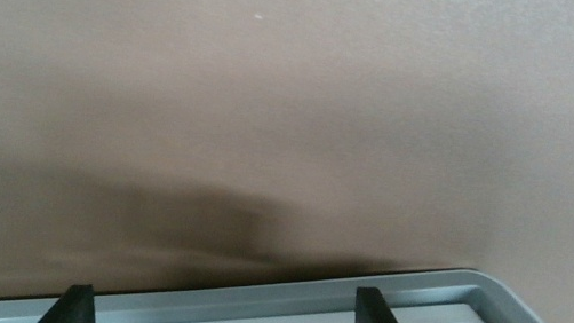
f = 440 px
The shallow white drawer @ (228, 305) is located 1in from the end effector's fingertips.
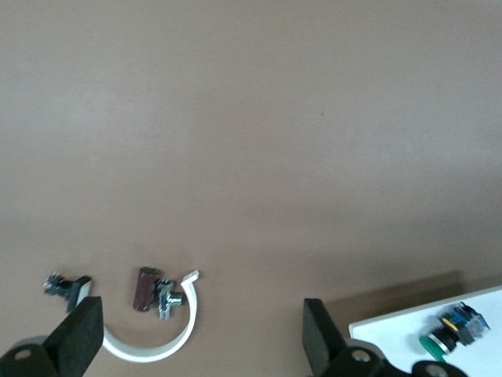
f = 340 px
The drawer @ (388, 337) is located 16in from the end effector's fingertips.
